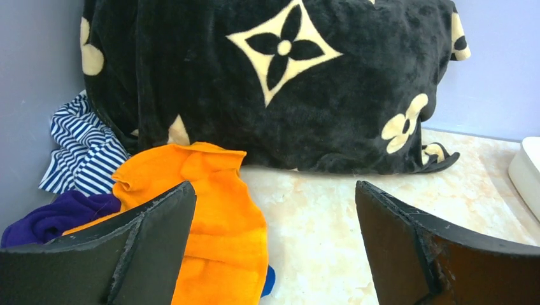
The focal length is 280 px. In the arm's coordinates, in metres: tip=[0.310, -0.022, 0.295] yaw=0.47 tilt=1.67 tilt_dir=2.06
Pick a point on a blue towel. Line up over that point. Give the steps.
Blue towel: pixel (88, 157)
Spot straight below the gripper: below the image
Gap right in the image ~ -0.243 m
Gap up in the image ~ 0.185 m
Image right, in the arm's axes = (cos(yaw), sin(yaw)) = (cos(0.47), sin(0.47)) = (0.892, 0.453)
Image up, in the arm's axes = (-sin(yaw), cos(yaw)) = (-0.453, 0.892)
Move = gap right * image right + gap up * image up = -0.243 * (0.892, 0.453) + 0.185 * (-0.453, 0.892) = (-0.301, 0.055) m
Goal = tip + move = (0.310, -0.022) + (-0.301, 0.055) = (0.009, 0.033) m
Length of the move = sqrt((-0.301)**2 + 0.055**2) = 0.306 m
Already lined up (within 0.02 m)? 0.306 >= 0.02, so no
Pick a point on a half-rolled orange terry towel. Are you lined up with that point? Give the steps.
Half-rolled orange terry towel: pixel (221, 276)
Spot straight below the gripper: below the image
Gap right in the image ~ -0.029 m
Gap up in the image ~ 0.040 m
Image right, in the arm's axes = (cos(yaw), sin(yaw)) = (cos(0.47), sin(0.47)) = (0.892, 0.453)
Image up, in the arm's axes = (-sin(yaw), cos(yaw)) = (-0.453, 0.892)
Move = gap right * image right + gap up * image up = -0.029 * (0.892, 0.453) + 0.040 * (-0.453, 0.892) = (-0.044, 0.023) m
Goal = tip + move = (0.310, -0.022) + (-0.044, 0.023) = (0.266, 0.001) m
Length of the move = sqrt((-0.044)**2 + 0.023**2) = 0.050 m
Lined up (within 0.02 m)? 0.050 >= 0.02, so no
